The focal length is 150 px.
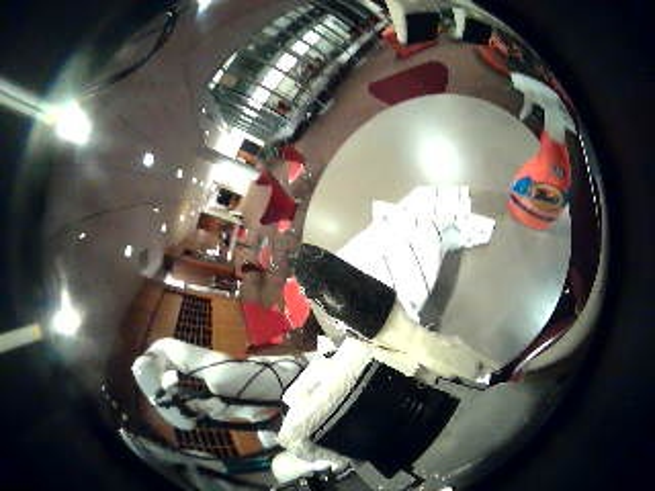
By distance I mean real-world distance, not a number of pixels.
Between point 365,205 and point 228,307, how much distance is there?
14.411 feet

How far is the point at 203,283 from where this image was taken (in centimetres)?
391.5

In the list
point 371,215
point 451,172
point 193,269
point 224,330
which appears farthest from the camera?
point 193,269

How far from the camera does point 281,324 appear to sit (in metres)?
1.211

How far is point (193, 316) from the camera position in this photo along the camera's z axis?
2.767 m

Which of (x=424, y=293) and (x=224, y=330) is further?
(x=224, y=330)

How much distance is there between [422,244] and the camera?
0.254 metres

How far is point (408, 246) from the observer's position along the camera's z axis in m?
0.274

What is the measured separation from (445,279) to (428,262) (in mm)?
92

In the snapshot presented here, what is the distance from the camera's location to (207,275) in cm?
409.9

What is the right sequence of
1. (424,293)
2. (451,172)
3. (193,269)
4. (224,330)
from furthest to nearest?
(193,269), (224,330), (451,172), (424,293)

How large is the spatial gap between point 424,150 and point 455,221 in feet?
0.945

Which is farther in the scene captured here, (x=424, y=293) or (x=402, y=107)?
(x=402, y=107)

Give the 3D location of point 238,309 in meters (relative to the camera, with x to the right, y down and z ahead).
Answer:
(-2.291, 1.805, 3.582)

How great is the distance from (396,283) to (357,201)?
362 mm

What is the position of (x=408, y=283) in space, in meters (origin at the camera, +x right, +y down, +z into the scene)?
(0.148, 0.075, 0.255)

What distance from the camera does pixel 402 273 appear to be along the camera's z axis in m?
0.271

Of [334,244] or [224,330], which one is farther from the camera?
[224,330]

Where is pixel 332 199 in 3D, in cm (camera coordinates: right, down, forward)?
(3.2, -18.9, 68.7)

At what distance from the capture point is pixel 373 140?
22.70 inches

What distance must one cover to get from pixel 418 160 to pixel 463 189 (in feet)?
0.562

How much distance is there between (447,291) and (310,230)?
2.029ft

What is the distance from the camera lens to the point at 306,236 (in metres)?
0.774
